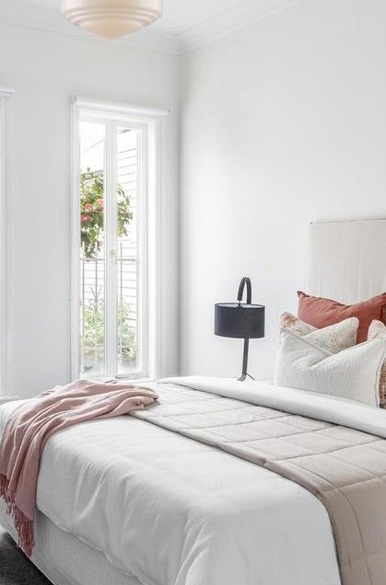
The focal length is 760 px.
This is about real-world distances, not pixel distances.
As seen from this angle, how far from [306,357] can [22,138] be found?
2.57 m

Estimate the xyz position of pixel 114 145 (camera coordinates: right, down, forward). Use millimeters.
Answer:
(-557, -1044, 5303)

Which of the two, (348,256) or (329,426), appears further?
(348,256)

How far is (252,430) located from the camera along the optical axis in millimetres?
2680

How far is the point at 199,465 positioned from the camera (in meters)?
2.31

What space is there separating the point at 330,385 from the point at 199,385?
0.65m

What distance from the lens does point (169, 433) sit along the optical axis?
106 inches

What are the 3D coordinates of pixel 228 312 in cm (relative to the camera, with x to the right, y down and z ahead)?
(20, 11, 443)

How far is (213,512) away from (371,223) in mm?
2279

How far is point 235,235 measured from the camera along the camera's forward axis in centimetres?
501

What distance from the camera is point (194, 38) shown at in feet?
17.2

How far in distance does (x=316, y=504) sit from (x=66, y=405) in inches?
50.6

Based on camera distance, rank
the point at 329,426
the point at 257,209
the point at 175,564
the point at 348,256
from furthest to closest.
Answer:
the point at 257,209 → the point at 348,256 → the point at 329,426 → the point at 175,564

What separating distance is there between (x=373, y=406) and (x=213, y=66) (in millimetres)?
3041

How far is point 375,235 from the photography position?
12.6ft

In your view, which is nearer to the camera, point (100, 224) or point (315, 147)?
point (315, 147)

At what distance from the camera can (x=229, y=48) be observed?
196 inches

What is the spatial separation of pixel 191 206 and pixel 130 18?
2755 mm

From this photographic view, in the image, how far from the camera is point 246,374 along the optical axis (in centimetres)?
449

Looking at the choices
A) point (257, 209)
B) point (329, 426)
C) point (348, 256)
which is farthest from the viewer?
point (257, 209)

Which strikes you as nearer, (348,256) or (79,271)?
(348,256)

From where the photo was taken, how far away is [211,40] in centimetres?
513

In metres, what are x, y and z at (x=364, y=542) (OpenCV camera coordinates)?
(0.46, 0.66, 2.08)
